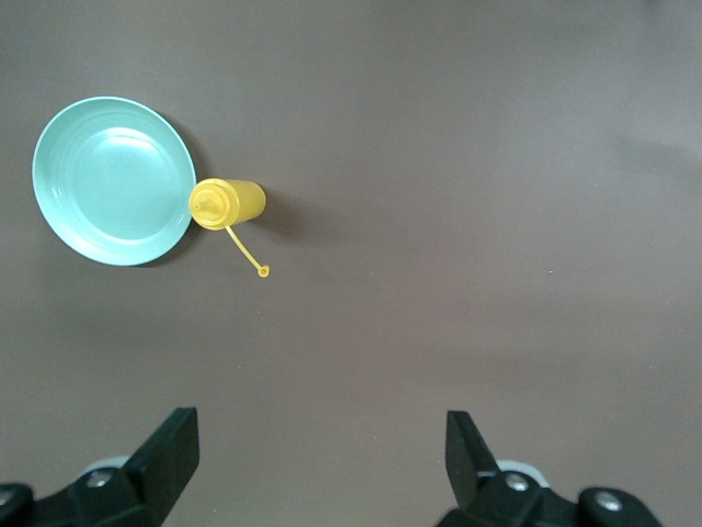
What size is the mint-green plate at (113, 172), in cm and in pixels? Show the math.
Actual span ≈ 19.7 cm
Edge pixels: (114, 98), (114, 264)
Apparent span = 264 − 98 = 166 px
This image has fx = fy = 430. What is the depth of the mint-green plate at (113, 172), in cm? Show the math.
Depth = focal length × actual span / apparent span = 430 × 19.7 / 166 = 51.0 cm
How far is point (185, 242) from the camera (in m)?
0.541
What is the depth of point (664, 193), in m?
0.519
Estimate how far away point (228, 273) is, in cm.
54.8
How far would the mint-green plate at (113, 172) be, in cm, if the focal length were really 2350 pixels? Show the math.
Depth = focal length × actual span / apparent span = 2350 × 19.7 / 166 = 278.9 cm
